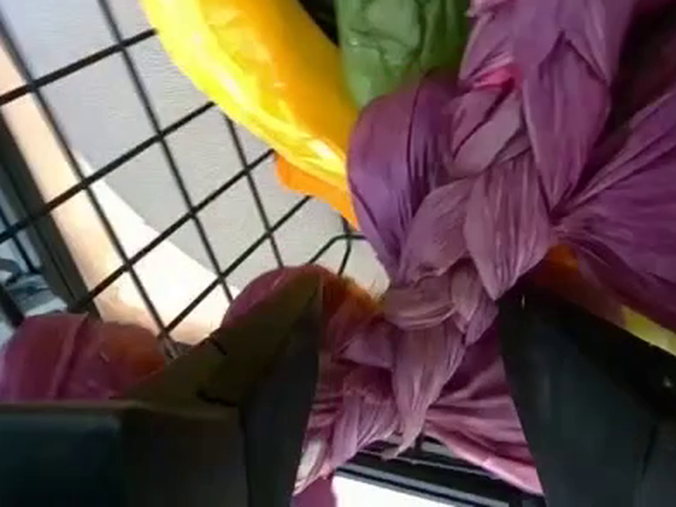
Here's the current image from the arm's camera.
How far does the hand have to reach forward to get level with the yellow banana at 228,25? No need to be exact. 7 centimeters
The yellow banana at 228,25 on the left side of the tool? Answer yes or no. yes
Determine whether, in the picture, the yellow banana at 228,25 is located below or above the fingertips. above
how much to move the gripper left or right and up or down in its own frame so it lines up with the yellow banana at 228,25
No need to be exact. left by 5 centimeters / up by 5 centimeters
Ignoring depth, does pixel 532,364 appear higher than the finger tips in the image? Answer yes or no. no
